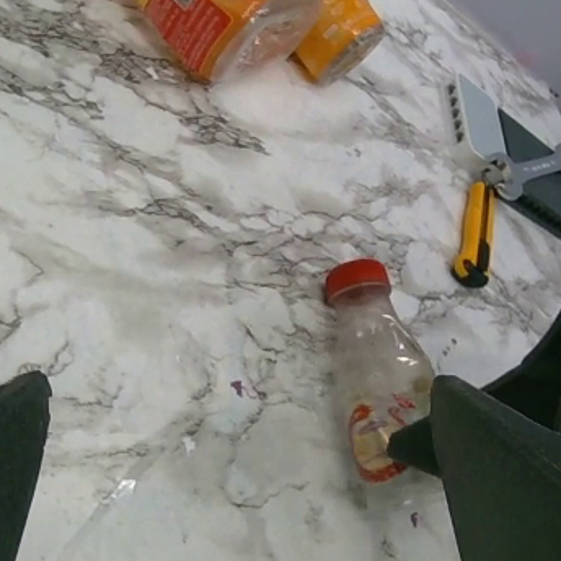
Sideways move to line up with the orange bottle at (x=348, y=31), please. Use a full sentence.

Measured sideways from the fingers, the position of the orange bottle at (x=348, y=31) is 2.5 inches right.

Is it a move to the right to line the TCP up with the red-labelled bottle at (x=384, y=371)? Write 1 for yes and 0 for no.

1

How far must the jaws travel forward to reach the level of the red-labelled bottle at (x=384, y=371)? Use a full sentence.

Along the gripper's pointing direction, the red-labelled bottle at (x=384, y=371) lies ahead of the fingertips by 5.3 inches.

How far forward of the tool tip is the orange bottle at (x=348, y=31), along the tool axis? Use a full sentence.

Counting only the direction the gripper points, the orange bottle at (x=348, y=31) is ahead of the jaw tips by 14.3 inches.

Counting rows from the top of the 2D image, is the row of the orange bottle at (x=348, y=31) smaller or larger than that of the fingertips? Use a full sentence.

The row number is smaller for the orange bottle at (x=348, y=31).

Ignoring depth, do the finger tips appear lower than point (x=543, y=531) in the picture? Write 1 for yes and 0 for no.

0.

